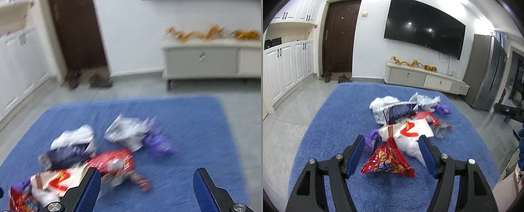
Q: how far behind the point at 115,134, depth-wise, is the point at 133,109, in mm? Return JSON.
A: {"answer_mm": 107}
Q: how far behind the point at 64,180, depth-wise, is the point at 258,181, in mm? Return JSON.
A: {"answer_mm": 345}
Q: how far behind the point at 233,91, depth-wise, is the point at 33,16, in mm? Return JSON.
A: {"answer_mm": 804}
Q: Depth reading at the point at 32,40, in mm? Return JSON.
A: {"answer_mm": 2213}
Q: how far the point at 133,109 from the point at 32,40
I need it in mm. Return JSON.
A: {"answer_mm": 2401}
